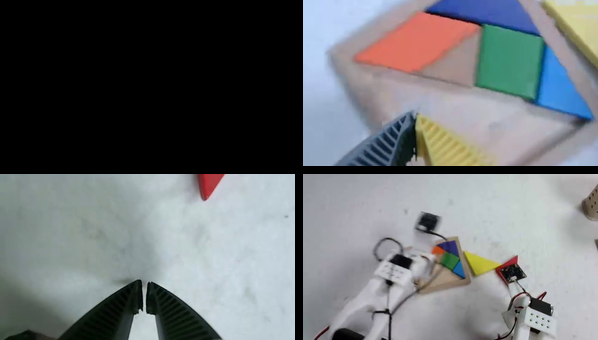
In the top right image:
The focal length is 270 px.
| the green square located at (508, 61) width (real) | 37 mm. |
| the square wooden tray located at (490, 128) camera distance | 161 mm. |
| true distance the large yellow triangle located at (593, 37) to the dark blue triangle located at (484, 0) | 67 mm. |
| lens-to-orange parallelogram located at (415, 42) distance | 155 mm. |
